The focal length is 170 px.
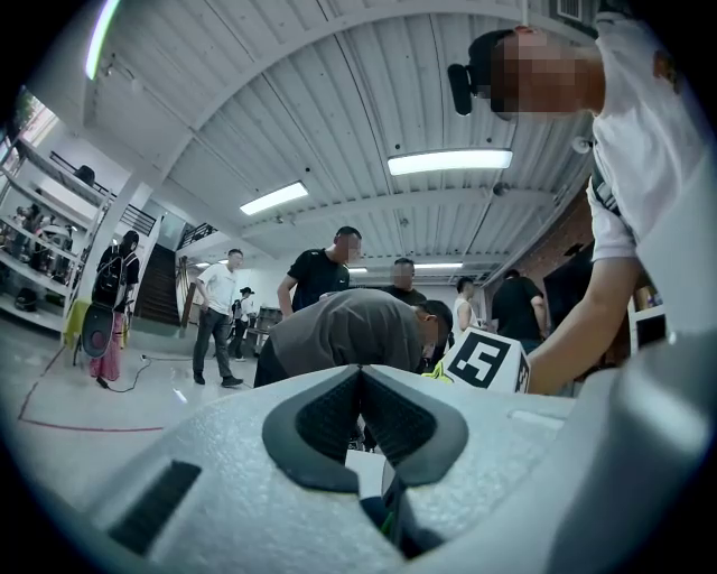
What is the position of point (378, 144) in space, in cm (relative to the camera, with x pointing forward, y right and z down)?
(156.9, 21.0, -159.0)

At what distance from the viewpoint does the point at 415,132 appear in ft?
4.567

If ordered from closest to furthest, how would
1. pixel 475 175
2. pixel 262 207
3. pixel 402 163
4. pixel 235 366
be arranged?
pixel 402 163, pixel 475 175, pixel 262 207, pixel 235 366

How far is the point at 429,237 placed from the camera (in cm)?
327.4

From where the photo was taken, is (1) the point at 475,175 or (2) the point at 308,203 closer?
(1) the point at 475,175

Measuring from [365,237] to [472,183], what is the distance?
7.296ft

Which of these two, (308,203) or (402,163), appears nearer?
(402,163)

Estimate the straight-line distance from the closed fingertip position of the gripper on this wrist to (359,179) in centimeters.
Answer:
251.2

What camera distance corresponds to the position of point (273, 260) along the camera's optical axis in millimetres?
4409

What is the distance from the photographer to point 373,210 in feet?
8.000

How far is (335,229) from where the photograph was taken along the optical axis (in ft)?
10.900

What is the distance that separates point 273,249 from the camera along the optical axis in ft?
13.753

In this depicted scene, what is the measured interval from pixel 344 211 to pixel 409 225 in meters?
1.275

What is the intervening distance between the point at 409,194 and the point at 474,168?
0.947 m

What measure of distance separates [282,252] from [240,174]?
8.315ft

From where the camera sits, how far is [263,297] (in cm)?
424.4

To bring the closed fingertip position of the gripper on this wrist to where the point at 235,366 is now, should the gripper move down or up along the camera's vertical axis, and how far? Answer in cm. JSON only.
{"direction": "down", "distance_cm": 146.4}

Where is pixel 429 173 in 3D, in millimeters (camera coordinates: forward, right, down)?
(1876, 914, -1465)

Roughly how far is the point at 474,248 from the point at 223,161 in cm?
495.7

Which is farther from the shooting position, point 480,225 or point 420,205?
point 480,225

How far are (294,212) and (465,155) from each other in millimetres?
2757

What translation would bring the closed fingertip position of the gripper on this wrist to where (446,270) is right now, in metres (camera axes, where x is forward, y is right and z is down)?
(4.048, 2.280, -0.443)

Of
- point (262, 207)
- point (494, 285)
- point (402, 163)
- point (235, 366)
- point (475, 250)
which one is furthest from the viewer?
point (494, 285)

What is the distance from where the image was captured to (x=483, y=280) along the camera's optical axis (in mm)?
4315

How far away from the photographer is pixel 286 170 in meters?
1.988

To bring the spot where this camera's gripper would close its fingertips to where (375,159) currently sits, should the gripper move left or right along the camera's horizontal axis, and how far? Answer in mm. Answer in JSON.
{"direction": "right", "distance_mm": 193}

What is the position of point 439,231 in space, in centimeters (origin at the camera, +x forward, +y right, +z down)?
(304.6, 156.9, -105.8)
